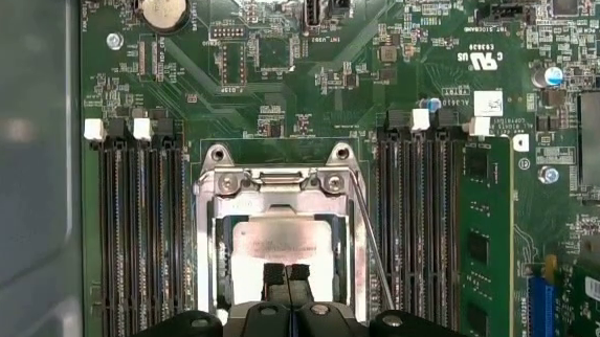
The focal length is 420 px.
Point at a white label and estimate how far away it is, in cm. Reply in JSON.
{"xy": [487, 100], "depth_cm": 18.6}
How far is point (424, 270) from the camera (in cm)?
18.3
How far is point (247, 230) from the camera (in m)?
0.178
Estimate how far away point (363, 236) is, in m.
0.183
